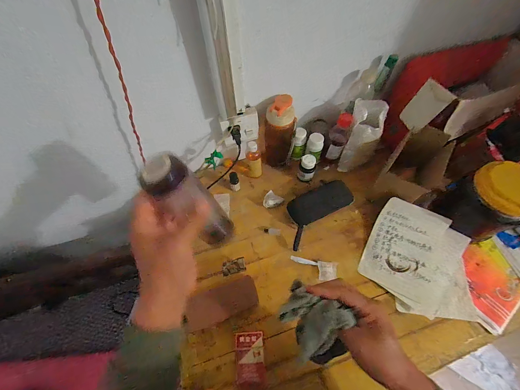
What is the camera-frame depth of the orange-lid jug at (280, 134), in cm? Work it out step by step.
Edges: (282, 94), (277, 166)
Actual size across the view ≈ 18.1 cm
Size in the image = sqrt((282 - 277)^2 + (166 - 94)^2) = 72 px
Focal length ≈ 240 px
Depth = focal length * actual size / size in the image = 240 * 18.1 / 72 = 60.3 cm
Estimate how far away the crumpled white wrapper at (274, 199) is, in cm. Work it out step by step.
Edges: (266, 193), (281, 203)
Actual size across the view ≈ 4.7 cm
Size in the image = sqrt((281 - 266)^2 + (203 - 193)^2) = 18 px
Depth = focal length * actual size / size in the image = 240 * 4.7 / 18 = 62.7 cm
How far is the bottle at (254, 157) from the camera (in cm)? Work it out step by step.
Edges: (251, 140), (257, 178)
Actual size across the view ≈ 9.4 cm
Size in the image = sqrt((257 - 251)^2 + (178 - 140)^2) = 38 px
Depth = focal length * actual size / size in the image = 240 * 9.4 / 38 = 59.4 cm
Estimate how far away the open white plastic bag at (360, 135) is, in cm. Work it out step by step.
Edges: (367, 99), (347, 171)
Actual size across the view ≈ 19.0 cm
Size in the image = sqrt((367 - 347)^2 + (171 - 99)^2) = 75 px
Depth = focal length * actual size / size in the image = 240 * 19.0 / 75 = 60.8 cm
